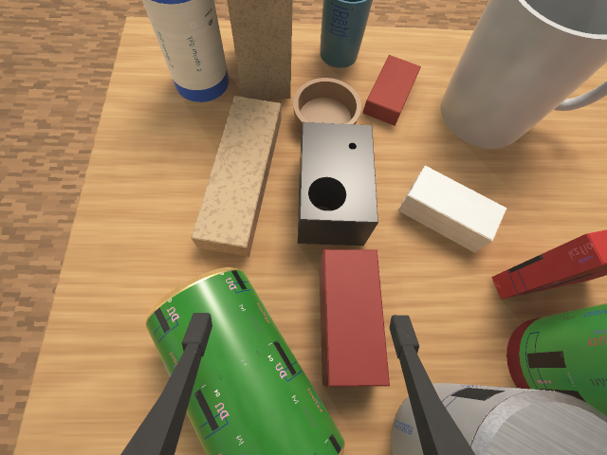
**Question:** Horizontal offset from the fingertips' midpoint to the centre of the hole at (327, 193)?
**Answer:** About 9 cm.

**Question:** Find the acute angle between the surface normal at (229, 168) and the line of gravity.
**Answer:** About 0 degrees.

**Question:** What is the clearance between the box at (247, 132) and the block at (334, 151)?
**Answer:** About 2 cm.

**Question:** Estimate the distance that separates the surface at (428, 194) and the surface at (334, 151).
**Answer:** About 8 cm.

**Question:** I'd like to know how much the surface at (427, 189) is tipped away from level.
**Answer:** About 0 degrees.

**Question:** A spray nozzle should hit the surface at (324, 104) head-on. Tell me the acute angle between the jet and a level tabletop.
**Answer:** About 90 degrees.

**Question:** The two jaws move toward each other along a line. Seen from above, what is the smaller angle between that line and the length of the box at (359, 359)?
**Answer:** About 89 degrees.

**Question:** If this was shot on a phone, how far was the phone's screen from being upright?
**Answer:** About 68 degrees.

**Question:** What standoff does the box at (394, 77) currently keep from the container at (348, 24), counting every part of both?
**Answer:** About 3 cm.

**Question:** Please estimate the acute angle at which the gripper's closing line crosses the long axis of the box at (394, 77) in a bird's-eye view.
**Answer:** About 66 degrees.

